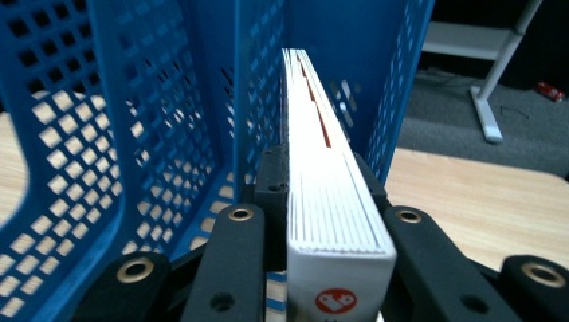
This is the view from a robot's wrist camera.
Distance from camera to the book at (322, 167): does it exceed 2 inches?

yes

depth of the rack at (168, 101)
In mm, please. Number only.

237

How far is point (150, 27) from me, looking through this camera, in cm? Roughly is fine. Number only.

20

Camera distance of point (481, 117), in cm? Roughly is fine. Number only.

143

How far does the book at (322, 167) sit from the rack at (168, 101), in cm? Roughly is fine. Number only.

19

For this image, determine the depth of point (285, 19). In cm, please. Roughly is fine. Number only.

22

